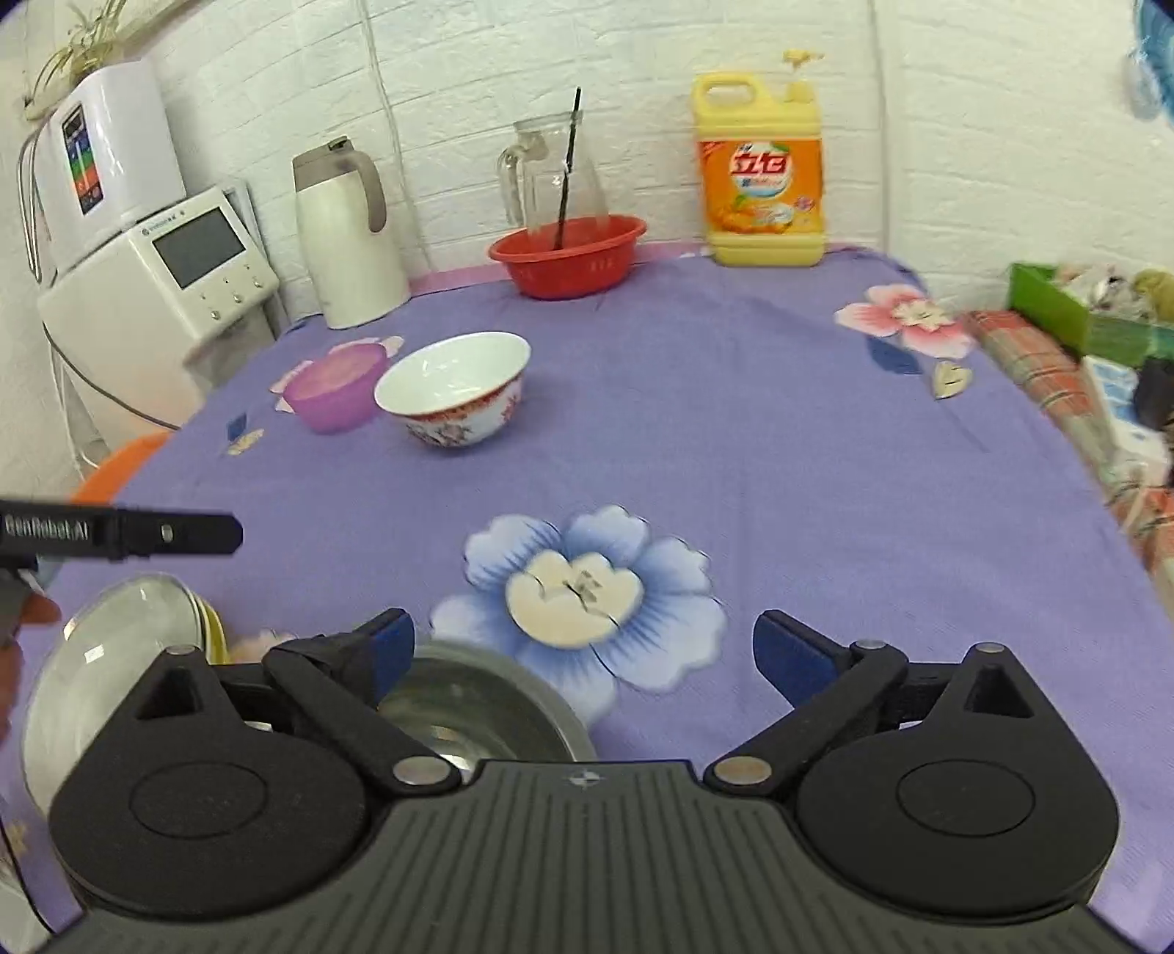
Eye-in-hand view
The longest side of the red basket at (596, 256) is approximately 14 cm.
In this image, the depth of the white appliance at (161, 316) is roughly 58 cm.
